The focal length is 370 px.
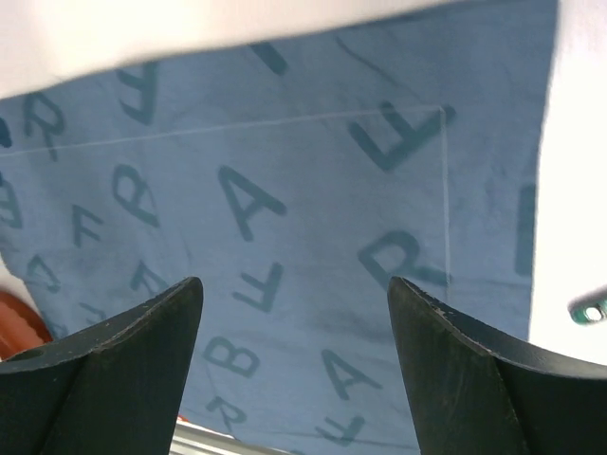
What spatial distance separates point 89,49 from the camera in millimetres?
279

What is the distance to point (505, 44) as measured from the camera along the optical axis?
7.13 inches

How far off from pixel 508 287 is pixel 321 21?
19.9cm

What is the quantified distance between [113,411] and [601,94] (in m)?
0.234

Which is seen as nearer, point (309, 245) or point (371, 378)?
point (309, 245)

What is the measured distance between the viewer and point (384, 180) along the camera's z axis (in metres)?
0.236

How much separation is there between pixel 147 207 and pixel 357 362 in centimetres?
22.6

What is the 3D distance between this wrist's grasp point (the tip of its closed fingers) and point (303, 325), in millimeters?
181

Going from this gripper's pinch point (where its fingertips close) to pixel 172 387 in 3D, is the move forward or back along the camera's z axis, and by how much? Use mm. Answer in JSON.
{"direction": "back", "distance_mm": 36}

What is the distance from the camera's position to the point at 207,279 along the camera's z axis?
33.6 cm

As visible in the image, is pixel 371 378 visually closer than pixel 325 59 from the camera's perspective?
No

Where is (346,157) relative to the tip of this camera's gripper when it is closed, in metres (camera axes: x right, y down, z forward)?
(0.031, -0.067, 0.090)

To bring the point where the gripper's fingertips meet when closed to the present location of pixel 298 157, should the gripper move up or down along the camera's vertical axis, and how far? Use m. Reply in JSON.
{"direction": "up", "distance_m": 0.069}

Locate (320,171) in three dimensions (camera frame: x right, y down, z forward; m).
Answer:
(0.011, -0.040, 0.250)

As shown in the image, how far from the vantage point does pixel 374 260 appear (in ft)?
0.868

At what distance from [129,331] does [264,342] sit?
0.272 m

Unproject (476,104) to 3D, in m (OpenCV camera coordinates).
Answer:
(0.093, -0.068, 0.198)

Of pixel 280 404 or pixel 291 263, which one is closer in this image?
pixel 291 263

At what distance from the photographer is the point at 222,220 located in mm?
300

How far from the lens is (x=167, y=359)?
0.356ft

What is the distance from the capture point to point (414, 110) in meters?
0.211

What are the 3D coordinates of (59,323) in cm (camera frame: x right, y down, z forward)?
(-32.9, 12.5, 49.5)

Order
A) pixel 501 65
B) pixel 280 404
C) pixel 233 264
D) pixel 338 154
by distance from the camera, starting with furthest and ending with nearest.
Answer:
pixel 280 404 → pixel 233 264 → pixel 338 154 → pixel 501 65

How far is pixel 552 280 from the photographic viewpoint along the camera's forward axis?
0.226m

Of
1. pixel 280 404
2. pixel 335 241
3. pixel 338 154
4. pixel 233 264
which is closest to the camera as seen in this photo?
pixel 338 154

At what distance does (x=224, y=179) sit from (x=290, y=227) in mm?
62

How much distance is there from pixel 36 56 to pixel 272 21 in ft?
0.713
